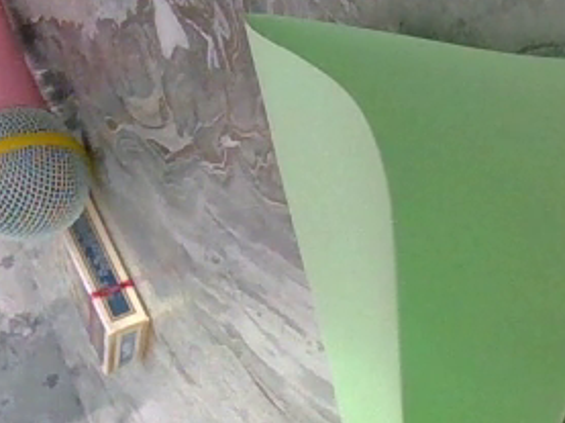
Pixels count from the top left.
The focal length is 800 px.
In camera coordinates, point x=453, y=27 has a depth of 113 mm.
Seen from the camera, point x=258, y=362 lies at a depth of 248 mm.
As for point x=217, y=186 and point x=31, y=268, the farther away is point x=31, y=268.
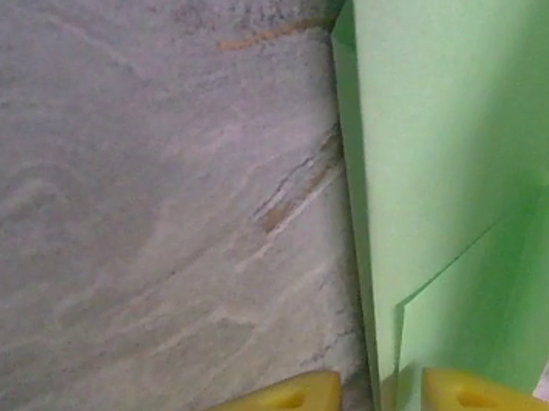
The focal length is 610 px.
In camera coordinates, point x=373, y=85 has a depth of 74 mm.
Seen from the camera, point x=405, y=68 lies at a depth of 76 mm.
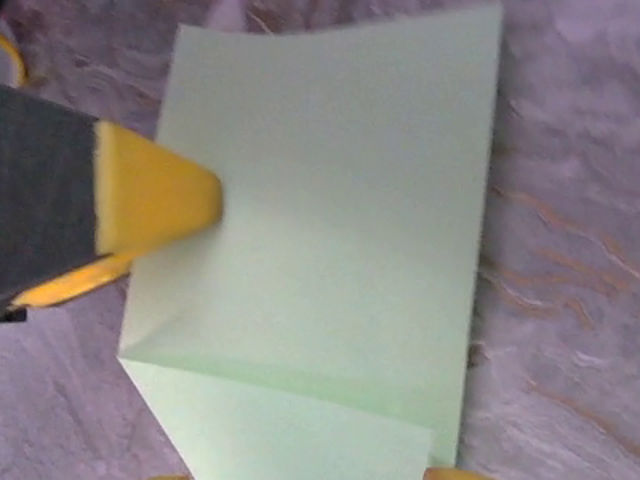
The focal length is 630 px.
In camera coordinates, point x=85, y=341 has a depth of 256 mm.
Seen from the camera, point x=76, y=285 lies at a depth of 176 mm.
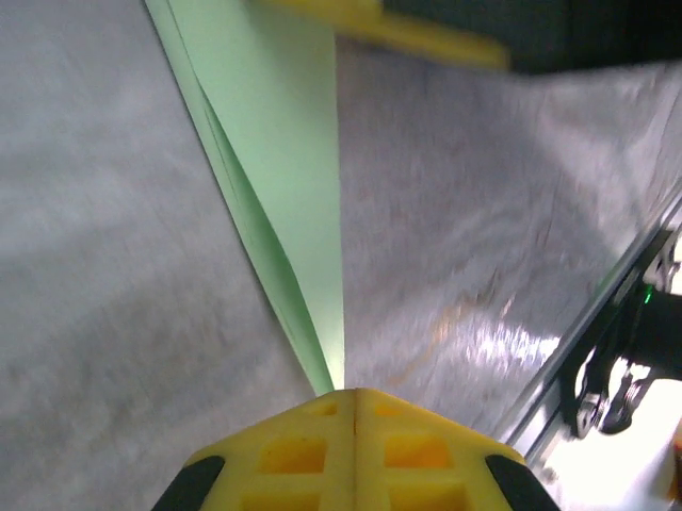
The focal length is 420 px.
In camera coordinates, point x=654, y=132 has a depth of 302 mm.
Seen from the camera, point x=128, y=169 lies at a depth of 87 mm.
